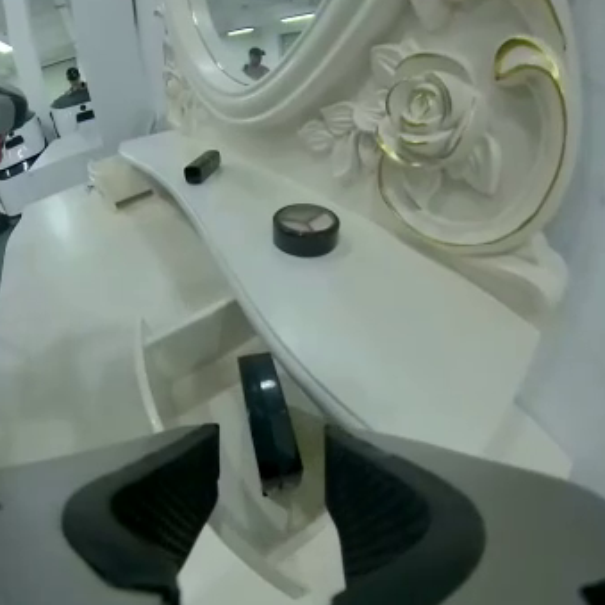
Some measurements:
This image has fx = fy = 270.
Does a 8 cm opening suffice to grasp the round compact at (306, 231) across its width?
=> yep
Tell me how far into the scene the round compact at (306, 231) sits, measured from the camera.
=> 0.18 m
